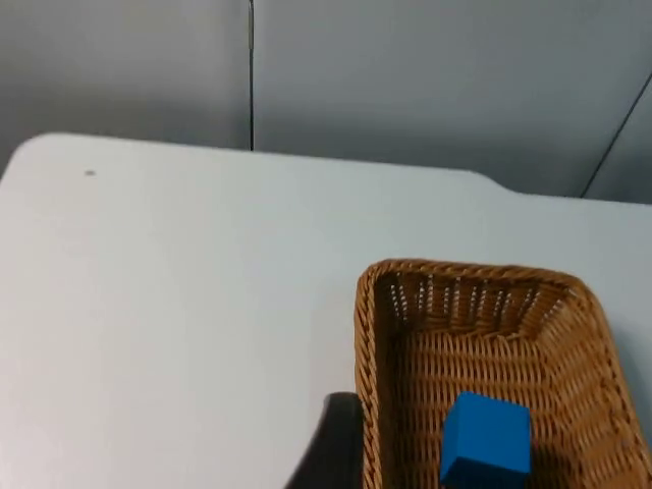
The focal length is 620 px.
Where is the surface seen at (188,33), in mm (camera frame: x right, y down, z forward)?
(-143, -226, 640)

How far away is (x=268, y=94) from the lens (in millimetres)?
690

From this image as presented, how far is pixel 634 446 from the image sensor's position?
43.5cm

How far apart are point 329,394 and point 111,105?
42.6cm

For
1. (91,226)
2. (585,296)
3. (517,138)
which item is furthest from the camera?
(517,138)

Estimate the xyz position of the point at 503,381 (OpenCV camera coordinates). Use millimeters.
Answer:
(146, 105, 526)

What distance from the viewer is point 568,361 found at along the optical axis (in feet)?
1.700

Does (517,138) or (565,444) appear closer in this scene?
(565,444)

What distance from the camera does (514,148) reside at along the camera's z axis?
2.385 feet

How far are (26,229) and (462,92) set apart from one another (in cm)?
46.2

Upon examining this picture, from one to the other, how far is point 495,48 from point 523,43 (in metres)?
0.026

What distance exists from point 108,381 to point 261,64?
1.171 ft

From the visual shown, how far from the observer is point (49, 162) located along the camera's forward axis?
66.3cm

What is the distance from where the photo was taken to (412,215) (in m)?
0.658

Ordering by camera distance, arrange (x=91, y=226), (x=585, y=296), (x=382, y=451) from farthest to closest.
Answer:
(x=91, y=226)
(x=585, y=296)
(x=382, y=451)

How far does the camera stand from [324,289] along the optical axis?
584mm

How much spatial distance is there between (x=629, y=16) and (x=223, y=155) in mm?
429

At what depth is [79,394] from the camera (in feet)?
1.630

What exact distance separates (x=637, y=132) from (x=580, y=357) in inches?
12.64

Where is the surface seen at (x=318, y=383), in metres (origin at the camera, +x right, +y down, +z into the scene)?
(-0.009, 0.106, 0.520)

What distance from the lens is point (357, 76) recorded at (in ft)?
2.187

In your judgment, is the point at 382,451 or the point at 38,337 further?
the point at 38,337

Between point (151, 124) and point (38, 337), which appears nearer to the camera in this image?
point (38, 337)
